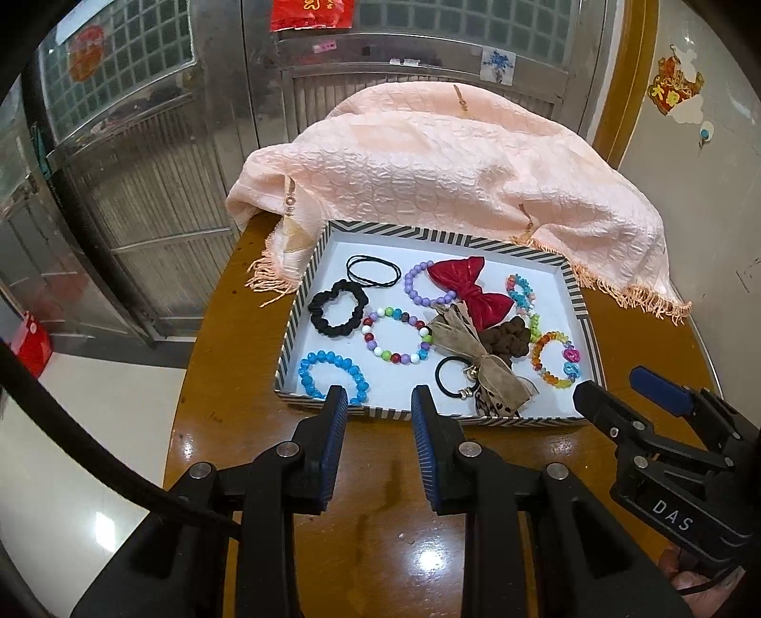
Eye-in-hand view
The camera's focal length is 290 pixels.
Prompt: Tell me the width of the black scrunchie seen at <342, 286> in the real world.
Response: 6.3 cm

Prompt: Report the depth value at the black scrunchie seen at <342, 286>.
Response: 32.0 cm

Prompt: How far away does the red bow seen at <458, 275> sit from the point where this was shot?
Response: 32.4 cm

